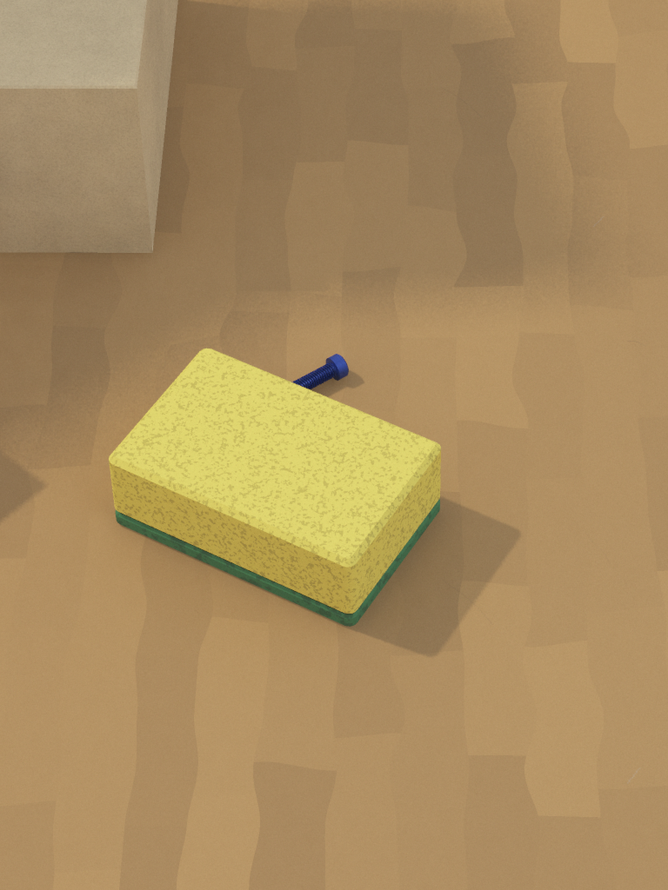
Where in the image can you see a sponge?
[277,485]

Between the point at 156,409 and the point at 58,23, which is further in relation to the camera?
the point at 58,23

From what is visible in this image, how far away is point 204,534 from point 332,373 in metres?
0.099

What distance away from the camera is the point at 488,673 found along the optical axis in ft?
2.923

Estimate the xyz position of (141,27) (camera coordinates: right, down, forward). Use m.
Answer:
(-0.073, -0.158, 0.993)

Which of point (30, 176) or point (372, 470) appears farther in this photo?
point (30, 176)

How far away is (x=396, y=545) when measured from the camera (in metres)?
0.911

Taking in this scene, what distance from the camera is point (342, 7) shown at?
1.135 m

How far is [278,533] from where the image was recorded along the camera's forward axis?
2.919 feet

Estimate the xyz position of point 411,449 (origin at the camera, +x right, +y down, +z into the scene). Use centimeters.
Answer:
(2.7, 0.2, 91.3)

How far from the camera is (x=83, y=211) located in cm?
101.7

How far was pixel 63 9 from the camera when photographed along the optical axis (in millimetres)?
1001

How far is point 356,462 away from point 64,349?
0.484ft

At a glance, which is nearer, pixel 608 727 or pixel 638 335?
pixel 608 727

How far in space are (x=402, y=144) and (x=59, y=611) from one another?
0.892 ft

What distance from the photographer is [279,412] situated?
92.6 cm

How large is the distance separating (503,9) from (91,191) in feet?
0.740

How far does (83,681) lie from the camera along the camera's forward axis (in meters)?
0.892
